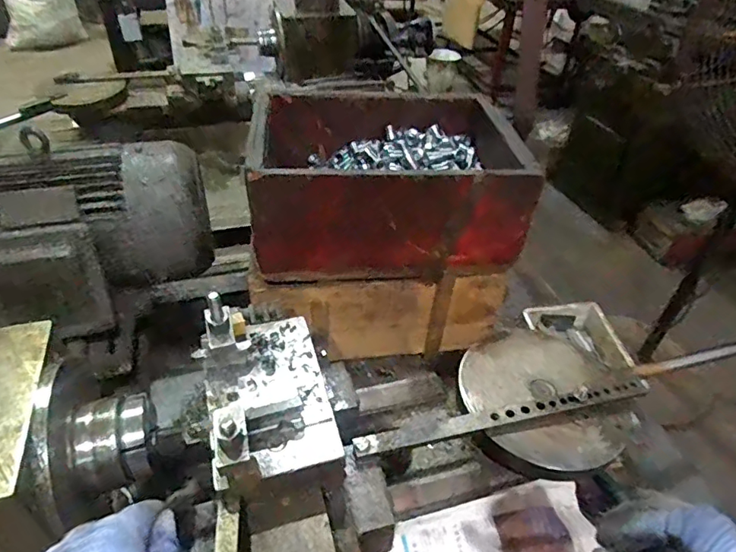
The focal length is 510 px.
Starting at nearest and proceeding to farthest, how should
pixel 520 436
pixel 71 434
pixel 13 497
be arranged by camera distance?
1. pixel 13 497
2. pixel 71 434
3. pixel 520 436

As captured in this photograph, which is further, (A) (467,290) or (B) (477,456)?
(A) (467,290)

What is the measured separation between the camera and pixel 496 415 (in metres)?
0.538

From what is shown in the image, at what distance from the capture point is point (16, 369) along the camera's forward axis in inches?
15.30

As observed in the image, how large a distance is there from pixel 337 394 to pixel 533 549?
275mm

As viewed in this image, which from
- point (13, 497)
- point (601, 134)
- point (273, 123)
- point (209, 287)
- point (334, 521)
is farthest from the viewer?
point (601, 134)

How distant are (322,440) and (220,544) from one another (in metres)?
0.115

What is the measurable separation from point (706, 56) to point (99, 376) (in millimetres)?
2358

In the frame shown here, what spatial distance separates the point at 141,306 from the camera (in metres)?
0.723

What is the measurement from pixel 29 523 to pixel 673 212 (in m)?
2.504

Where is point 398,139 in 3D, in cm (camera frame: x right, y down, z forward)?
(4.5, -20.3, 76.1)

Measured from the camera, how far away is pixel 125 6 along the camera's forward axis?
2414mm

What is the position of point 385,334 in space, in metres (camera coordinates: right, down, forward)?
(0.025, 0.087, 0.763)

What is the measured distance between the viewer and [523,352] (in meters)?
0.636

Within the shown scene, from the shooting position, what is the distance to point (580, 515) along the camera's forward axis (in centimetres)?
60.9

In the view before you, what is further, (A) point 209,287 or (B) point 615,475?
(A) point 209,287

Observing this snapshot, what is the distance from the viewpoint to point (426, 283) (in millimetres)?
698

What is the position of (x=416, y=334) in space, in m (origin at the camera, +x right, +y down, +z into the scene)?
(0.073, 0.089, 0.774)

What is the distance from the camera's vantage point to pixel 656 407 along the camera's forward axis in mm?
1658

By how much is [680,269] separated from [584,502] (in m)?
2.020

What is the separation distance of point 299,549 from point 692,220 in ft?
7.572

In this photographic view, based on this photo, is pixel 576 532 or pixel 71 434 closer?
pixel 71 434

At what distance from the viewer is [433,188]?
0.585 meters
